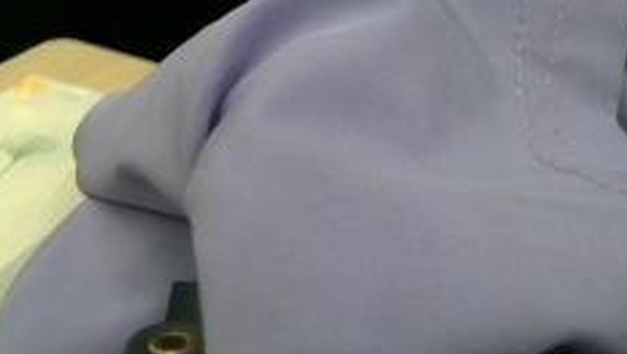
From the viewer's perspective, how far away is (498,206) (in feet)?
0.242

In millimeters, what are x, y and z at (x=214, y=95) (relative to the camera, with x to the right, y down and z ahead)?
(-15, -12, 87)

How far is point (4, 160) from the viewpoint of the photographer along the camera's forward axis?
16.20 inches

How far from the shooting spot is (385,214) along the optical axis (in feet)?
0.235

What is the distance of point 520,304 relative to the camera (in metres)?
0.066

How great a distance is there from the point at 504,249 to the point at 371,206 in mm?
16

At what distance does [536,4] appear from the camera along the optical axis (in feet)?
0.313

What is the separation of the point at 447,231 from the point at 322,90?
0.025 metres

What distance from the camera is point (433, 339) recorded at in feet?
0.211

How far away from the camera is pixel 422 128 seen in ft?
0.267

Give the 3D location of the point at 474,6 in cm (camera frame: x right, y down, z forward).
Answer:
(2.4, -2.6, 9.4)

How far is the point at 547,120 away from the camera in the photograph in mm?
89

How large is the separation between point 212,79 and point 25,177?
0.369m

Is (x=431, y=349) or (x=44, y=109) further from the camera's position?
(x=44, y=109)

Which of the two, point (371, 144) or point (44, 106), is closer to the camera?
point (371, 144)

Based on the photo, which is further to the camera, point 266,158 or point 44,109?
point 44,109

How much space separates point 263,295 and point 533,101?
0.050 metres

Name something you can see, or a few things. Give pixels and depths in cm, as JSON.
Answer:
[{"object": "lavender cloth", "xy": [422, 160], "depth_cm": 7.9}]
